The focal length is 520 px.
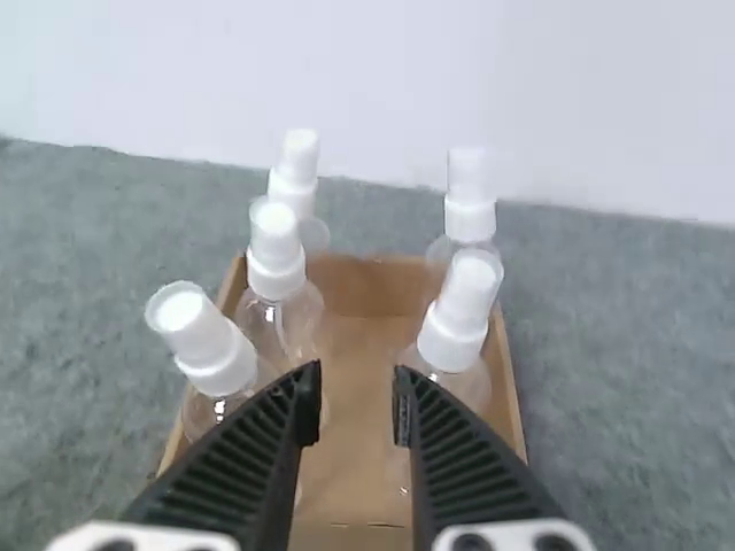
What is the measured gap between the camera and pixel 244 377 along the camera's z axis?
0.563 ft

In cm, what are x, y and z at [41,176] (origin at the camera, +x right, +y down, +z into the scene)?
(-27.7, -8.3, 42.6)

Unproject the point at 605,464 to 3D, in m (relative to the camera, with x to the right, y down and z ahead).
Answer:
(0.117, 0.097, 0.269)

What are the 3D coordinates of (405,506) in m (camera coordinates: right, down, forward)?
(0.013, 0.110, 0.249)

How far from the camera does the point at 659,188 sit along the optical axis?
0.393m

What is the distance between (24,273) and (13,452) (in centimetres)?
13.7

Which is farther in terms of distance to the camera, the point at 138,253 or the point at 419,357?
the point at 138,253

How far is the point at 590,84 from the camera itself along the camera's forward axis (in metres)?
0.348

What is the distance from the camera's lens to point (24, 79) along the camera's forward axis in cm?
43.6

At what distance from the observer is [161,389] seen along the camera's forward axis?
28.6 cm

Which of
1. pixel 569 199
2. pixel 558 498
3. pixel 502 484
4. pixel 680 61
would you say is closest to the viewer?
pixel 502 484

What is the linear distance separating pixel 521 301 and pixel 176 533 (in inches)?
11.71

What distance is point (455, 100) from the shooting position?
38.0 centimetres

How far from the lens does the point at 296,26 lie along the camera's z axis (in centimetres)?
36.9

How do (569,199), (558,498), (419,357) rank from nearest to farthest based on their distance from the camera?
(419,357), (558,498), (569,199)

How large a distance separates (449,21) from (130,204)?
270mm

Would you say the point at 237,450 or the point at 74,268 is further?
the point at 74,268

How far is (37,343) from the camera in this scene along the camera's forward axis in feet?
1.000

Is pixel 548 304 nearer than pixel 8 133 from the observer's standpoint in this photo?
Yes

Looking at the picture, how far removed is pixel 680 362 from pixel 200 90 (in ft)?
1.307

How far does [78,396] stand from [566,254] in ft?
1.062

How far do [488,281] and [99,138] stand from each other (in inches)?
17.03

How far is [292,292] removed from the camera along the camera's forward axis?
20.4 centimetres
